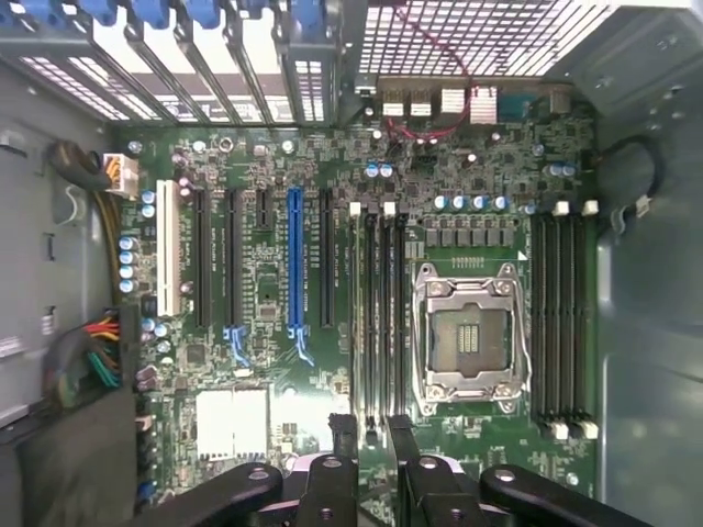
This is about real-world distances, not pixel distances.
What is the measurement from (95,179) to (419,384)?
235mm

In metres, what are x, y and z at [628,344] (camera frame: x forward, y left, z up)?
(0.274, -0.178, -0.048)

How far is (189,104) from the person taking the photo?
0.831 feet

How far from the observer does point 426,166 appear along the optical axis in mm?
292

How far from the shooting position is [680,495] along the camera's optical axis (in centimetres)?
23.2

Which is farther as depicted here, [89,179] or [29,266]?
[89,179]

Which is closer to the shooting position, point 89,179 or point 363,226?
point 89,179

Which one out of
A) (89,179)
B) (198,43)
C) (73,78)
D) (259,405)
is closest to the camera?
(198,43)

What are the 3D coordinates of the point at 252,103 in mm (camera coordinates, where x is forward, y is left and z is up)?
(251, 57, 96)

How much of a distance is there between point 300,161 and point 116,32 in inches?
5.23

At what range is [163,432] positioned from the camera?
0.289 m

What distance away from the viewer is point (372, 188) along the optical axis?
0.294 meters

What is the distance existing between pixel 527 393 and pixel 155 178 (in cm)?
29.3

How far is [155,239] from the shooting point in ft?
0.938

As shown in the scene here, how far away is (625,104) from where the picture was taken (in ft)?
0.769

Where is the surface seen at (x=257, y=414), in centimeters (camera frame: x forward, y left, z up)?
(28.3, 6.1, -9.6)

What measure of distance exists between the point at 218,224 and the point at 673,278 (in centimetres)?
27.5

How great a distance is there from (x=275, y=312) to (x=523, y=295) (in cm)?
17.1

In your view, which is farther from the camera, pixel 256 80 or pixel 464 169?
pixel 464 169

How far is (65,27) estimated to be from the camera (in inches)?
6.90

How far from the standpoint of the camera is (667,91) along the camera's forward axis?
214 millimetres

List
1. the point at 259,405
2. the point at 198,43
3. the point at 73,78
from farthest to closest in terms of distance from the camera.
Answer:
the point at 259,405 > the point at 73,78 > the point at 198,43

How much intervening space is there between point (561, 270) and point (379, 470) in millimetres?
186
